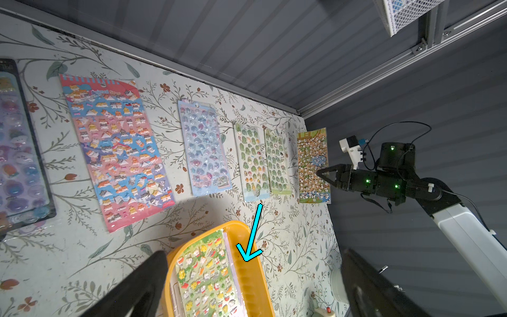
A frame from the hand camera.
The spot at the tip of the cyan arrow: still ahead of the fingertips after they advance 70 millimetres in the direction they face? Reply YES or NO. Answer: YES
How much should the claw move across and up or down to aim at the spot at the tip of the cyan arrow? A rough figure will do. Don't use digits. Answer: left thirteen millimetres, down two hundred twenty-two millimetres
